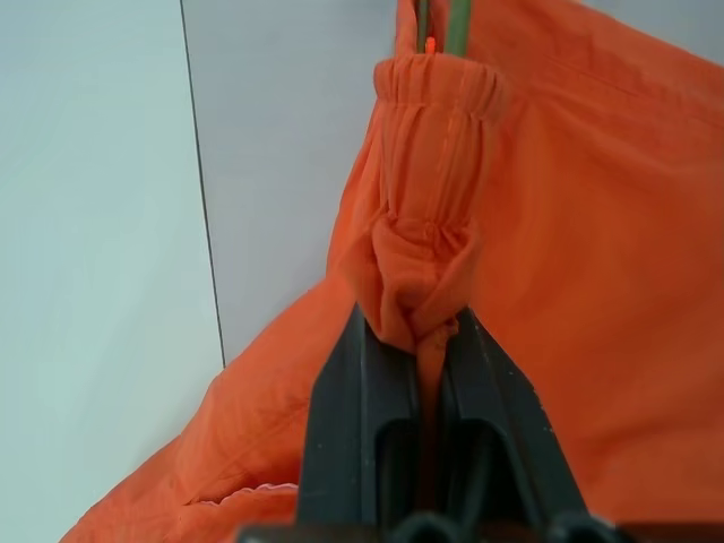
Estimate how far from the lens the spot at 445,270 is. roughly 69 mm
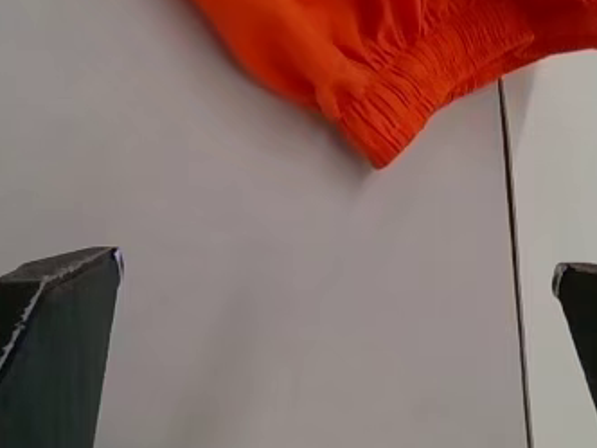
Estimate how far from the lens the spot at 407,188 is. roughly 242 mm
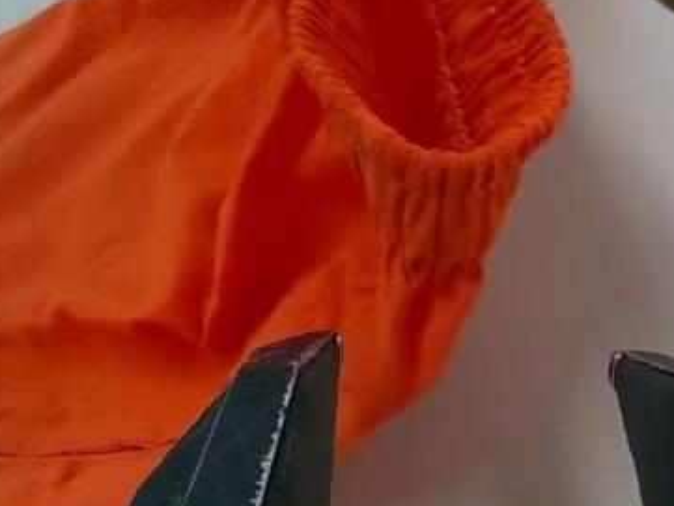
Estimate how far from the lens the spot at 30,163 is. roughly 299 mm
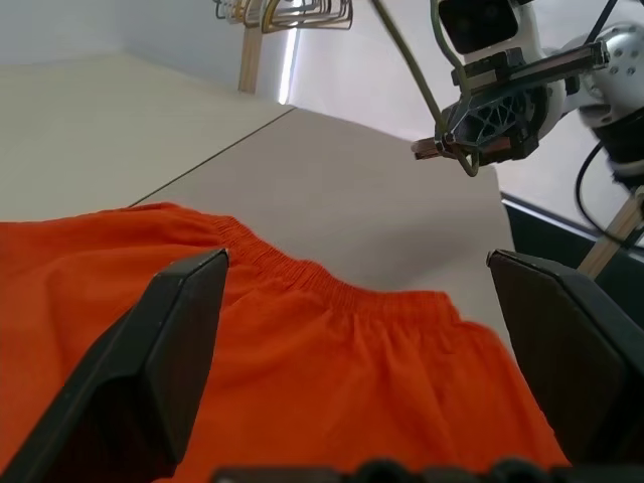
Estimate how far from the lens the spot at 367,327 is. roughly 287 mm
